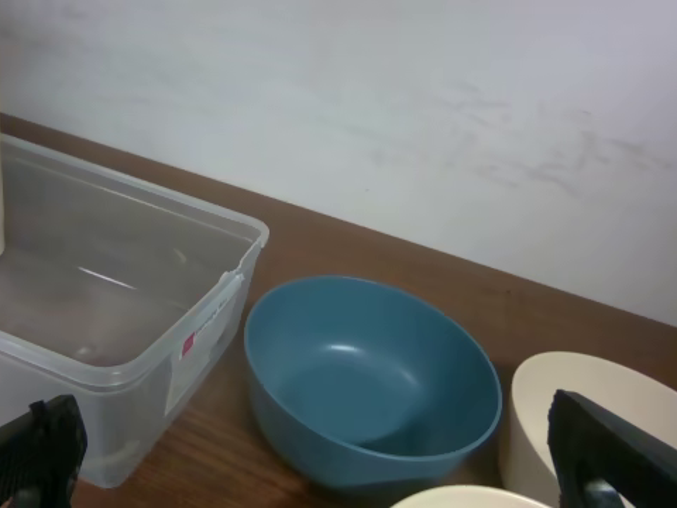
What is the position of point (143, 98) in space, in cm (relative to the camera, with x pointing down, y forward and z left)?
(-22.2, 63.0, 27.8)

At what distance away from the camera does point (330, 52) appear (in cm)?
56.0

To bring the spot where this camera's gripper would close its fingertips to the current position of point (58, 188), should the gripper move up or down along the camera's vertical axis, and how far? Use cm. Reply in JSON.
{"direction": "up", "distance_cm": 8.8}

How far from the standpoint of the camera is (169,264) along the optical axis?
0.37 metres

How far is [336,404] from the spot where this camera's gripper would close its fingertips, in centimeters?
25.4

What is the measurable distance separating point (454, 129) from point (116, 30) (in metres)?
0.47

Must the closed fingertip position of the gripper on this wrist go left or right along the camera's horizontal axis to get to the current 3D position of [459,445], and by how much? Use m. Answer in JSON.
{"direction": "right", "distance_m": 0.077}

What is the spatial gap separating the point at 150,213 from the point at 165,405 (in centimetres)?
16.0

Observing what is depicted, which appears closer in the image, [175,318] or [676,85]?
[175,318]

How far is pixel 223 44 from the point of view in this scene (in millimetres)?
578

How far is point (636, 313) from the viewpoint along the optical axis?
0.63 metres

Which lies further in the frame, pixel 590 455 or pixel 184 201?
pixel 184 201

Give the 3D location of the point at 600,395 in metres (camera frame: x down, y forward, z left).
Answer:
(0.107, 0.359, -0.197)

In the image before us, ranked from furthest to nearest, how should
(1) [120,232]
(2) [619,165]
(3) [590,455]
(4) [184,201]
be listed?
(2) [619,165] → (1) [120,232] → (4) [184,201] → (3) [590,455]

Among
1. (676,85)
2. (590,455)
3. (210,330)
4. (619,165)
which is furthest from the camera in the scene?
(619,165)

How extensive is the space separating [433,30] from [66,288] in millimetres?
470

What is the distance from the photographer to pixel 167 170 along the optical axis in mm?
649

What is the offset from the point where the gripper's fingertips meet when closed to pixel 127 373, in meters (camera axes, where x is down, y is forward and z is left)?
(0.018, 0.098, 0.085)

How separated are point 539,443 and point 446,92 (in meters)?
0.41

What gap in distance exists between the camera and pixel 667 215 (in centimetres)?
57.0

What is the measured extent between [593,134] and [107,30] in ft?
2.07

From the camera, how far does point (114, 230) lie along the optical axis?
0.36 meters

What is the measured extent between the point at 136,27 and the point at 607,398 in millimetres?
668

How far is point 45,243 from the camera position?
0.39 m

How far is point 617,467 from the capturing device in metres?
0.08

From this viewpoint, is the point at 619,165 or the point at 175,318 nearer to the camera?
the point at 175,318

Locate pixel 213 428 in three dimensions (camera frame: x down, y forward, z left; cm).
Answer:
(11.3, 29.2, 8.1)
